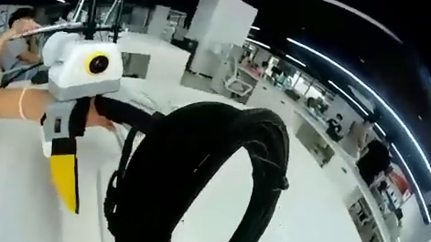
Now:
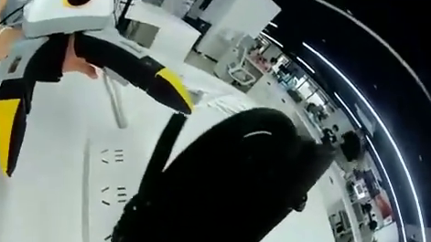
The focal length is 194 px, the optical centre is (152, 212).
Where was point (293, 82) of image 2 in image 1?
[288, 81]
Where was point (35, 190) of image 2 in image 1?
[50, 217]
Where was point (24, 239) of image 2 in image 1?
out of view
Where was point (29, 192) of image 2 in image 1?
[46, 219]
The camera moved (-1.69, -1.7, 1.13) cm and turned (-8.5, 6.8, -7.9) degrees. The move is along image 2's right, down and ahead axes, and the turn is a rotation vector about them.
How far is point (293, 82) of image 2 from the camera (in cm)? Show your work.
In image 1: (288, 81)
Lens distortion: too large to triangulate
Depth by eye ≈ 250.0 cm
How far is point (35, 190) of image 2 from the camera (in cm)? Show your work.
In image 1: (50, 217)
Lens distortion: too large to triangulate
Depth by eye ≈ 16.9 cm
